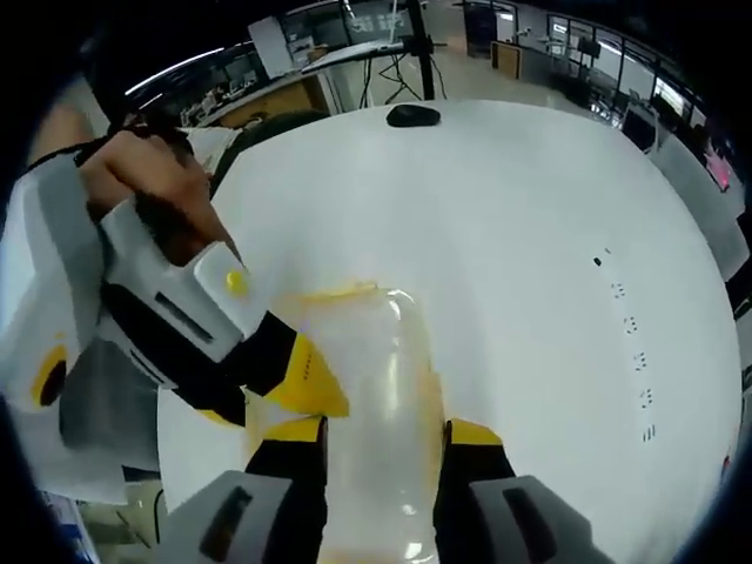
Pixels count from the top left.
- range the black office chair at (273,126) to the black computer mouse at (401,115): 0.700 m
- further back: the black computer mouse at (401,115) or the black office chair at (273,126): the black office chair
